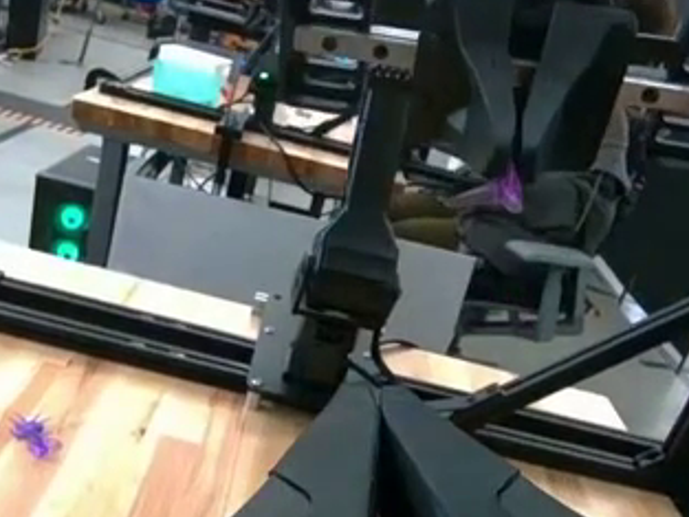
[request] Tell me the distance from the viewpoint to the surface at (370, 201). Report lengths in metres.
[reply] 0.619 metres
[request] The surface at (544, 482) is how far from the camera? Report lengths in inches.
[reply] 25.6 inches
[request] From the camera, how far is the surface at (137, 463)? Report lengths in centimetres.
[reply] 52.5 centimetres
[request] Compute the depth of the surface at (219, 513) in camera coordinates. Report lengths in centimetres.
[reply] 50.0 centimetres
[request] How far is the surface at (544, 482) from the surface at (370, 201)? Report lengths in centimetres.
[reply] 30.3 centimetres
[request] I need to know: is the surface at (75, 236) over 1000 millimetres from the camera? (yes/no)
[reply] yes
